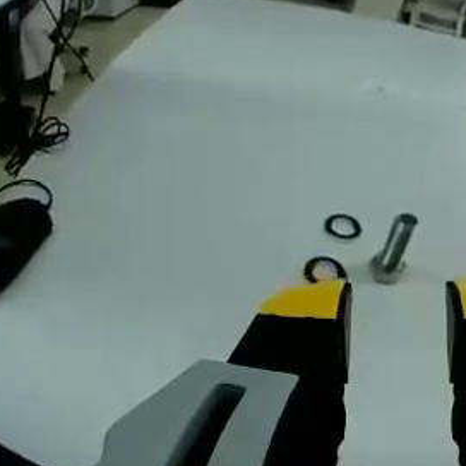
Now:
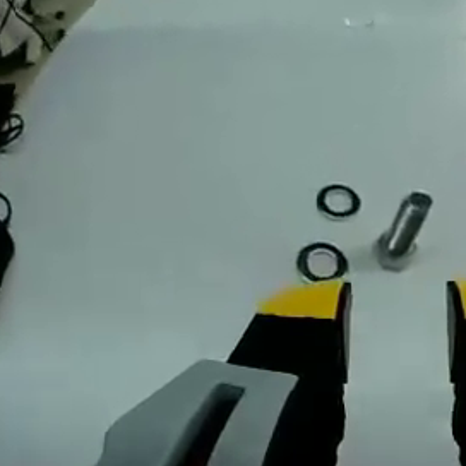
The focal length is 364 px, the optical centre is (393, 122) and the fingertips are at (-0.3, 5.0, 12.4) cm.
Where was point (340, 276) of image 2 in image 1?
[341, 281]
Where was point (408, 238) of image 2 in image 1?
[398, 254]
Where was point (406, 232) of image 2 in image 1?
[397, 248]
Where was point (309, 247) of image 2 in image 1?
[314, 260]
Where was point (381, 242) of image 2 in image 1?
[375, 260]
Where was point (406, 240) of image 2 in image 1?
[397, 256]
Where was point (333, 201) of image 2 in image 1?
[338, 226]
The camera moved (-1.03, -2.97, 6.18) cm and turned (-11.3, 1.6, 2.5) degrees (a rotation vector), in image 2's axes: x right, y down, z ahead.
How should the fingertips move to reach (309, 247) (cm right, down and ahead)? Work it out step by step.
Same point in image 1: (314, 260)
Lens distortion: large, but it has little effect on this depth
Without the rotation = (314, 260) rotated by (11.3, -1.6, -2.5) degrees = (312, 187)
Disparity in y = 187 - 247 = -60 px
Pixels from centre = 187 - 122 = 65 px
Depth = (focal length * move down - pixels from centre * move ahead) / disparity = (364 * (-2.97) - 65 * 6.18) / (-60) = (-1081.08 - 401.7) / (-60) = -1482.78 / (-60) = 24.7 cm
Right of the camera ≈ -6.1 cm
Down from the camera ≈ 9.1 cm
From the fingertips = (right, down, depth) - fingertips = (-6.1, 9.1, 24.7) - (-0.3, 5.0, 12.4) = (-5.8, 4.1, 12.3) cm
Between the fingers? no
